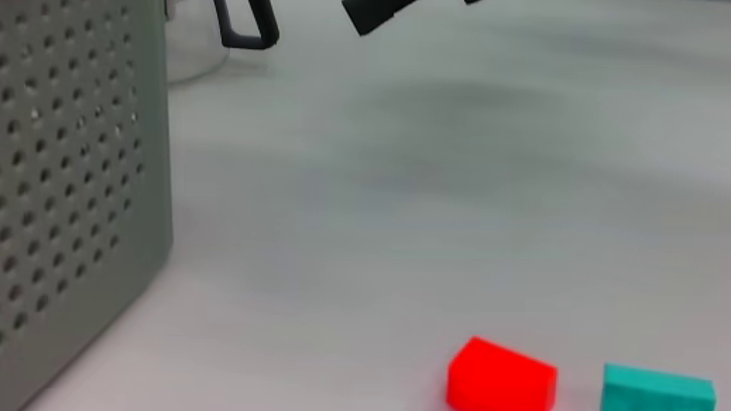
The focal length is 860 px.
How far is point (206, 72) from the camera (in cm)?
61.4
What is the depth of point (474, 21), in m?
0.74
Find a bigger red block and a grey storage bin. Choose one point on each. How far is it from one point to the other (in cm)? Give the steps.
Bigger red block: at (500, 380), depth ~ 28.5 cm
Grey storage bin: at (34, 181), depth ~ 26.7 cm
Difference across the image ~ 16.1 cm
Depth difference = 28.5 - 26.7 = 1.8 cm
Distance = sqrt(difference across the image**2 + depth difference**2) = sqrt(16.1**2 + 1.8**2) = 16.2 cm
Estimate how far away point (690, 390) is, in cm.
25.5
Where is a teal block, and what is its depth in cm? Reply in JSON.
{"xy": [658, 407], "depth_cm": 25.7}
